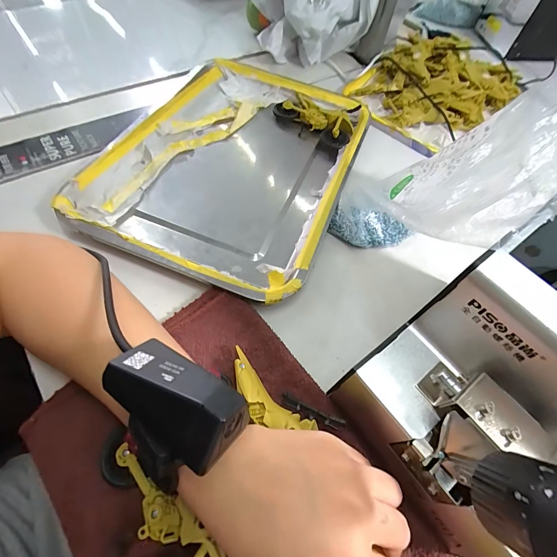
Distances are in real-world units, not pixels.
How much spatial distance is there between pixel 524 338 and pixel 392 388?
70mm

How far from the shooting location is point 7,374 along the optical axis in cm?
46.9

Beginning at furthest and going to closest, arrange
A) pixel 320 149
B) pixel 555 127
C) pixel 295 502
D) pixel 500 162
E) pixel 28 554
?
pixel 320 149 → pixel 28 554 → pixel 500 162 → pixel 555 127 → pixel 295 502

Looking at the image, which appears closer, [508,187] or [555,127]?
[555,127]

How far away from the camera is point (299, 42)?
0.514m

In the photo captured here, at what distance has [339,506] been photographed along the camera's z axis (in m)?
0.150

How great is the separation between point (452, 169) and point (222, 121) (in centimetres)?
29.6

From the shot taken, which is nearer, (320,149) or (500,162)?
(500,162)

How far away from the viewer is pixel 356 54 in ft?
1.820

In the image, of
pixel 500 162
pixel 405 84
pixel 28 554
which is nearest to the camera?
pixel 500 162

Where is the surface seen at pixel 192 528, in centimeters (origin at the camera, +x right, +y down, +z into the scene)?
(-5.1, 14.8, 18.4)

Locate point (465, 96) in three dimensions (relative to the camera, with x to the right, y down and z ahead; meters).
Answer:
(0.275, -0.267, 0.455)

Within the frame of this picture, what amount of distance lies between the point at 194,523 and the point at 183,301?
0.545 feet

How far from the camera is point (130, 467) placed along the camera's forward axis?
20.3 cm

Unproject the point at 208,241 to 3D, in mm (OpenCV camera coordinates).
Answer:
(-72, -38, 319)

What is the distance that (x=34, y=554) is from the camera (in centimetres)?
28.5

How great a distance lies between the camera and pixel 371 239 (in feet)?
1.095

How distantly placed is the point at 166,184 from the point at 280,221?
13.7 centimetres

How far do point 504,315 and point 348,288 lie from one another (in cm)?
17.2

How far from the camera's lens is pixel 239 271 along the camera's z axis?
30.8 centimetres

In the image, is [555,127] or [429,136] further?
[429,136]

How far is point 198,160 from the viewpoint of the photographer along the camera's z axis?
0.371m

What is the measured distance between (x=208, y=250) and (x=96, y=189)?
140 mm
